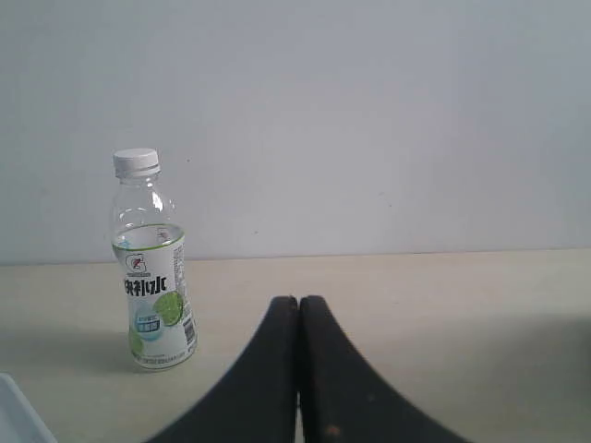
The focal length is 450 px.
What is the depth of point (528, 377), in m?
0.438
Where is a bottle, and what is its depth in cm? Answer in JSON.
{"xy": [154, 278], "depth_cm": 42.9}
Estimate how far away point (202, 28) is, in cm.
60.8
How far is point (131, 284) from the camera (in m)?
0.434
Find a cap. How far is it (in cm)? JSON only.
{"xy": [137, 163], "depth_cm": 40.9}
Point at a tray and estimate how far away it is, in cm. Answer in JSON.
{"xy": [14, 410], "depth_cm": 43.8}
